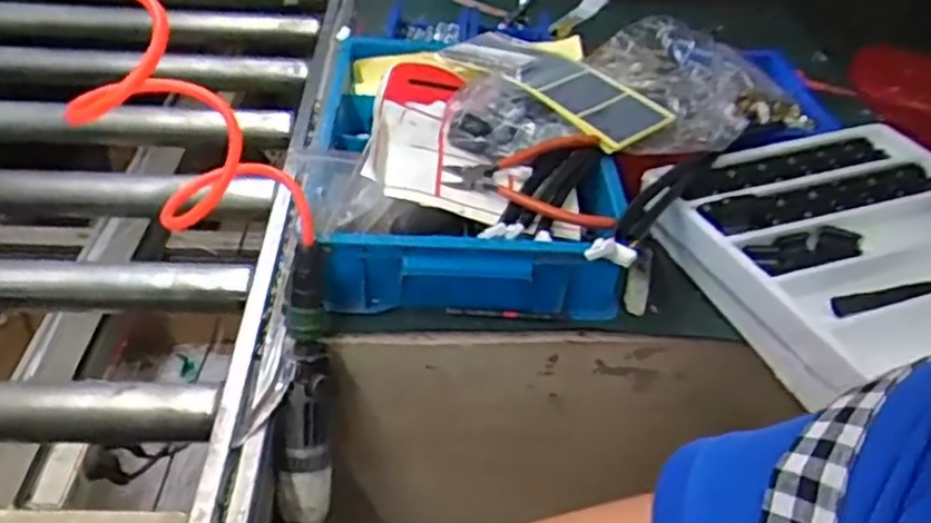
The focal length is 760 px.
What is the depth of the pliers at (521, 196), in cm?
66.3
